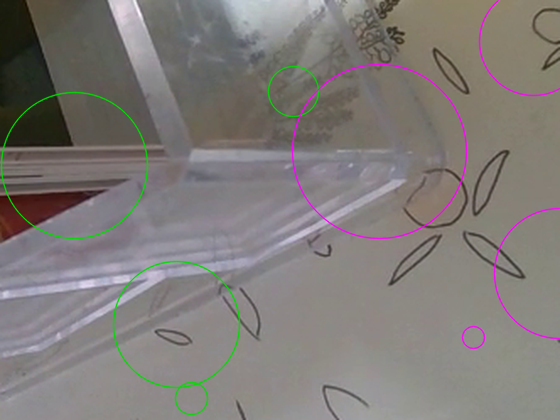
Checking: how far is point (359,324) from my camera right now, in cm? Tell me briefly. Around 9.9 centimeters.
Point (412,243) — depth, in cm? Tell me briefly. Approximately 9.8 centimeters.
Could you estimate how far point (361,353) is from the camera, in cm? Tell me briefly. 9.9 centimeters from the camera.
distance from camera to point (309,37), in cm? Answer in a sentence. The camera is 10.7 centimeters from point (309,37).
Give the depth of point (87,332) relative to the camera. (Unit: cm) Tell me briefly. Maybe 11.5 centimeters.
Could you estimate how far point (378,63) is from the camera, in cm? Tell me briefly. Roughly 10.2 centimeters from the viewpoint.
